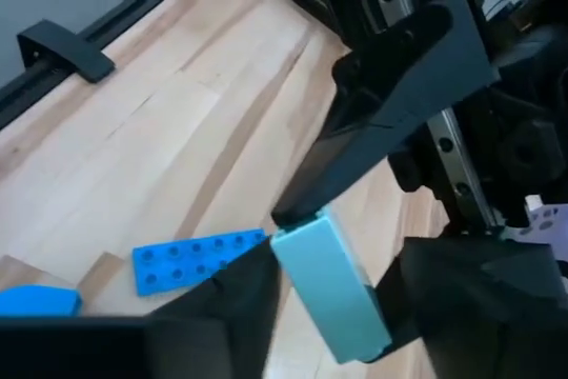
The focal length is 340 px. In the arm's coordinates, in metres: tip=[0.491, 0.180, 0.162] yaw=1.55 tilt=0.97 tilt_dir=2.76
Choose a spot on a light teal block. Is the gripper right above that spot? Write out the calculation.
Light teal block: pixel (332, 284)
Spot straight below the gripper: (214, 325)
Gap right in the image ≈ -0.012 m (as if seen from straight overhead; perspective puts the point's pixel right of the landing spot)
Gap up in the image ≈ -0.015 m (as if seen from straight overhead; perspective puts the point's pixel above the landing spot)
Image right, in the arm's axes = (cos(yaw), sin(yaw)) = (cos(1.55), sin(1.55)) = (0.021, 1.000)
Image up, in the arm's axes = (-sin(yaw), cos(yaw)) = (-1.000, 0.021)
Move = gap right * image right + gap up * image up = -0.012 * (0.021, 1.000) + (-0.015) * (-1.000, 0.021) = (0.015, -0.012) m
Goal = tip + move = (0.491, 0.180) + (0.015, -0.012) = (0.506, 0.168) m
Length of the move = sqrt(0.015^2 + (-0.012)^2) = 0.019 m
Lined up (within 0.02 m)? 0.019 < 0.02, so yes
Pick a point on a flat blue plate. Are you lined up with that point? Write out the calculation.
Flat blue plate: pixel (190, 261)
Spot straight below the gripper: (214, 325)
Gap right in the image ≈ -0.025 m
Gap up in the image ≈ 0.038 m
Image right, in the arm's axes = (cos(yaw), sin(yaw)) = (cos(1.55), sin(1.55)) = (0.021, 1.000)
Image up, in the arm's axes = (-sin(yaw), cos(yaw)) = (-1.000, 0.021)
Move = gap right * image right + gap up * image up = -0.025 * (0.021, 1.000) + 0.038 * (-1.000, 0.021) = (-0.039, -0.024) m
Goal = tip + move = (0.491, 0.180) + (-0.039, -0.024) = (0.452, 0.156) m
Length of the move = sqrt((-0.039)^2 + (-0.024)^2) = 0.046 m
Lined up (within 0.02 m)? 0.046 >= 0.02, so no
